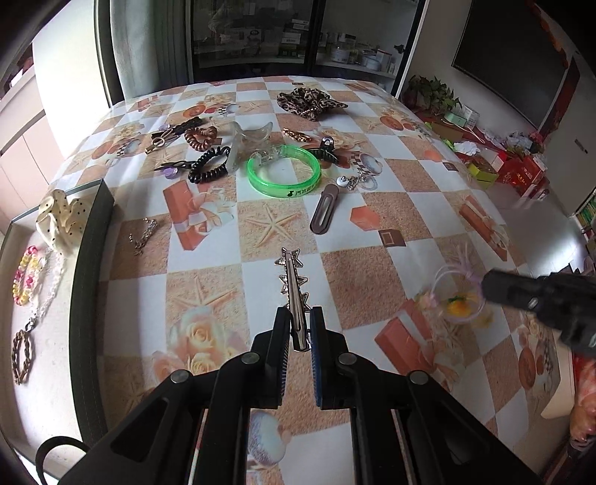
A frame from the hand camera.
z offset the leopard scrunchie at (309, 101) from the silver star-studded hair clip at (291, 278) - 161 mm
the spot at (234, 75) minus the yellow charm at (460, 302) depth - 518 mm
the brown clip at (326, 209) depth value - 208 mm
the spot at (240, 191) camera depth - 214 mm
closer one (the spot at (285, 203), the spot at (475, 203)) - The spot at (285, 203)
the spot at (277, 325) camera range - 102 mm
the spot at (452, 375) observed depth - 140 mm
